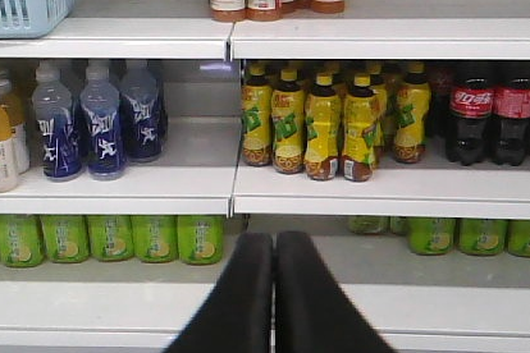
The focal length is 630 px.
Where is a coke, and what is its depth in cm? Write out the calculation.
Pixel: (473, 88)
Edge pixels: (449, 109), (489, 115)
Span in pixels = √((489 - 449)² + (115 - 109)²) = 40 px
True span ≈ 7.4 cm
Distance = focal length × true span / span in pixels = 630 × 7.4 / 40 = 116.5 cm
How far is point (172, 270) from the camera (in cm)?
136.6
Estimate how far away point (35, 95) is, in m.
1.159
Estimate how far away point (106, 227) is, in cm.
134.8
